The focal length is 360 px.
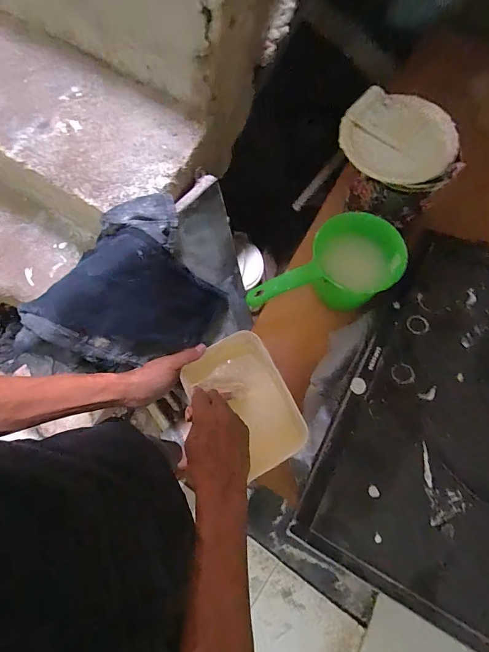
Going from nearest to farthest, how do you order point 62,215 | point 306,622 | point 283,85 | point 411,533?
point 411,533 < point 62,215 < point 306,622 < point 283,85

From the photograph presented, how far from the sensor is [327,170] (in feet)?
3.565

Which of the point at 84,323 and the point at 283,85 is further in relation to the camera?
the point at 283,85

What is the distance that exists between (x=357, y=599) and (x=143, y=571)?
104.5cm

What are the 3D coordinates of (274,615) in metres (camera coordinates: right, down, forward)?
(0.091, 0.865, 1.078)

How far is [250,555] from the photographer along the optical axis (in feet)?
3.674

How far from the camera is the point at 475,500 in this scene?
46.5 cm

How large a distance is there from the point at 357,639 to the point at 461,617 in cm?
88.1

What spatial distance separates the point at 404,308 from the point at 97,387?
0.480 meters

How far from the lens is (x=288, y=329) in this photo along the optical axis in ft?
2.151

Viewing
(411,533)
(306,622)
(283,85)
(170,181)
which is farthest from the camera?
(283,85)

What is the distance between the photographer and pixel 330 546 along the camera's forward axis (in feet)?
1.530

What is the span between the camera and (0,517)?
325 millimetres

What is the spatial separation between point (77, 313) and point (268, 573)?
1009 mm

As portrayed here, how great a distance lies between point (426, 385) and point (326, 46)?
1082 millimetres

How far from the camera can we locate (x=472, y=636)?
40.1 cm

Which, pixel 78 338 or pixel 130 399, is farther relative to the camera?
pixel 78 338

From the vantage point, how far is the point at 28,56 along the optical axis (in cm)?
66.1

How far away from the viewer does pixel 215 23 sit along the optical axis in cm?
52.2

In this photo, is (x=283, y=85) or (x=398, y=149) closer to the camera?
(x=398, y=149)

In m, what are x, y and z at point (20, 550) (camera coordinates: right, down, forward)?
(-0.200, 0.201, 0.323)

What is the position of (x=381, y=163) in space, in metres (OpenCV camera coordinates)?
(0.215, -0.255, 0.566)

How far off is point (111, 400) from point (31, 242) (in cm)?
54.7
